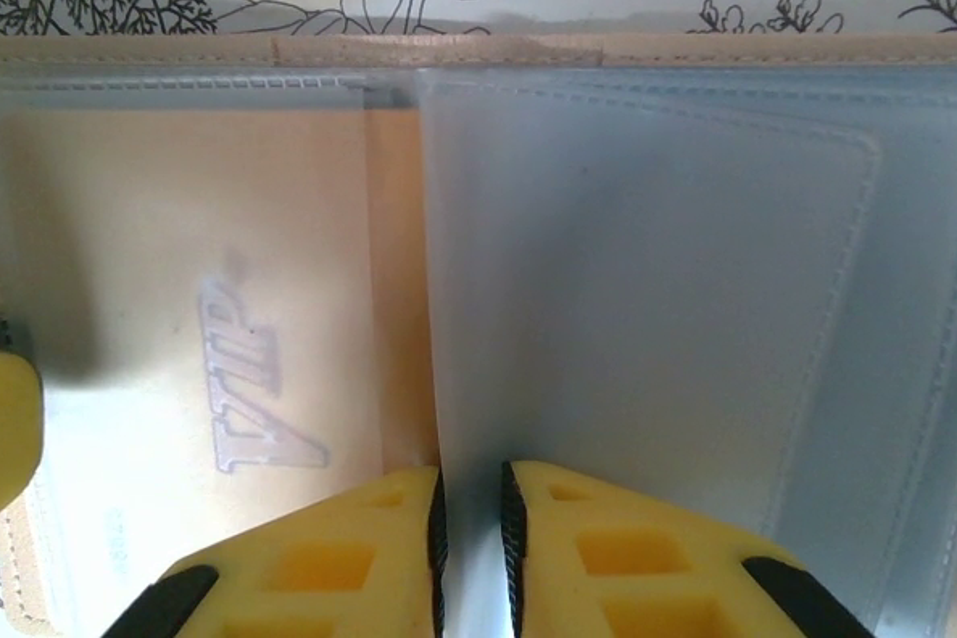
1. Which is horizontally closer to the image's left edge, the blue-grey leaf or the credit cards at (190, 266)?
the credit cards
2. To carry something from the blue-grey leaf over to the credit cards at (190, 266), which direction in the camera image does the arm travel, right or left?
left
